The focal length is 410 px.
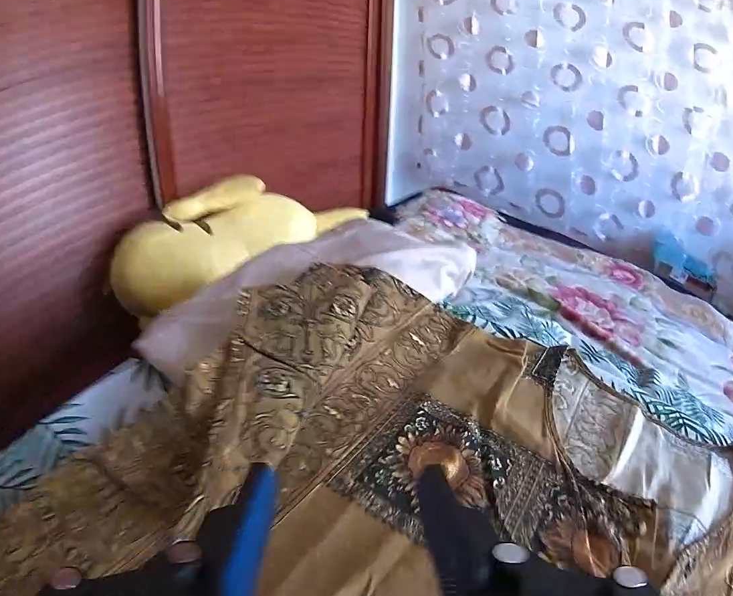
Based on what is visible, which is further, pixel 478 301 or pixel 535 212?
pixel 535 212

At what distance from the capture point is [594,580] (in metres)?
0.059

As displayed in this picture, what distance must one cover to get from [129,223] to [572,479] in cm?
80.9

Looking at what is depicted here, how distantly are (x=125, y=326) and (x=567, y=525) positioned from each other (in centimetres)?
84.0

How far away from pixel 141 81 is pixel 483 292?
2.751 feet

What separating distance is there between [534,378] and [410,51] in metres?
2.084

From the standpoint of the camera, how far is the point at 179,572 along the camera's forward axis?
0.191ft

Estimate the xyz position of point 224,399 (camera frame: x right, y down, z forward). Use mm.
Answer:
(-81, 56, 219)

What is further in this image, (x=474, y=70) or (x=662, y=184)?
(x=474, y=70)

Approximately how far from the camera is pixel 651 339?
82.8cm

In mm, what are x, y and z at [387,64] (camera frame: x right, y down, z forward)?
(71, -724, 1118)

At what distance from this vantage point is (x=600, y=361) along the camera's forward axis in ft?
2.261

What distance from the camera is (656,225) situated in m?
1.516

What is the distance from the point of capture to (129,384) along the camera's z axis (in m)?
0.259

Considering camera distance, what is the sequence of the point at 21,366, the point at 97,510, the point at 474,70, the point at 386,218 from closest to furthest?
1. the point at 97,510
2. the point at 21,366
3. the point at 386,218
4. the point at 474,70

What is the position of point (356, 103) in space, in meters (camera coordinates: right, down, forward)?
(-0.022, -0.570, 1.102)

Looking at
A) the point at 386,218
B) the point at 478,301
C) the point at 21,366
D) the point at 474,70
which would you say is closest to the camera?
the point at 21,366

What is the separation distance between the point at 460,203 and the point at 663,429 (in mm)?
1162

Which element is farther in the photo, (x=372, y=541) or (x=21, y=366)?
(x=21, y=366)

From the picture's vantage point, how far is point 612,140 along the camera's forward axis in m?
1.498

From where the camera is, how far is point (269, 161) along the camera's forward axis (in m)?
0.915

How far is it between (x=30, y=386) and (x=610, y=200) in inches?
83.94

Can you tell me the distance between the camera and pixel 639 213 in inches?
61.04
